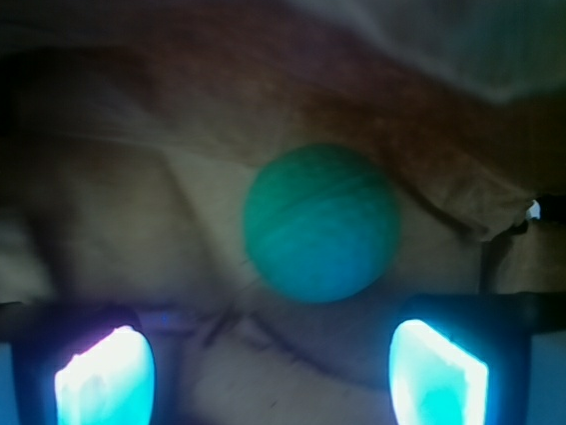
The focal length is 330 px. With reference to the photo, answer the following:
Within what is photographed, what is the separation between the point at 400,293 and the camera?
0.103 m

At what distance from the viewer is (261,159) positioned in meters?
0.105

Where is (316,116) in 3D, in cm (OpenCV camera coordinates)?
(1.1, -2.9, 10.1)

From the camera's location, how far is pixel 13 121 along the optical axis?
87 mm

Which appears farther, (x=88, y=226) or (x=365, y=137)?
(x=365, y=137)

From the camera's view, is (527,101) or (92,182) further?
(92,182)

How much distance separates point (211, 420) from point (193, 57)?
104 mm

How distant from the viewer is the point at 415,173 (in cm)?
10.1

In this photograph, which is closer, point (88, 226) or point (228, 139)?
point (88, 226)

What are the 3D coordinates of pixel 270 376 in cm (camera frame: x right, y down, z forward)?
(-0.4, 4.9, 9.8)

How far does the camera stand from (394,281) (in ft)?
0.340

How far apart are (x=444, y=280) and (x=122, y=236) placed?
97mm

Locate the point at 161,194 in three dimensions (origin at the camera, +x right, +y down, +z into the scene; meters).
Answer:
(-0.036, -0.005, 0.095)

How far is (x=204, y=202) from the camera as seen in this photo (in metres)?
0.102

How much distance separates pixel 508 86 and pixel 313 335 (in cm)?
7.9

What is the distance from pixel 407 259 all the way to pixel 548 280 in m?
0.039

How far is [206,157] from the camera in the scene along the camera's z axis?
10.2 centimetres

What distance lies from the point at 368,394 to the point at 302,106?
0.090m

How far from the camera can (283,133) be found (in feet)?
0.339

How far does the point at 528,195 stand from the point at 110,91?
0.388 feet

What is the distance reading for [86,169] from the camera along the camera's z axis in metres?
0.089
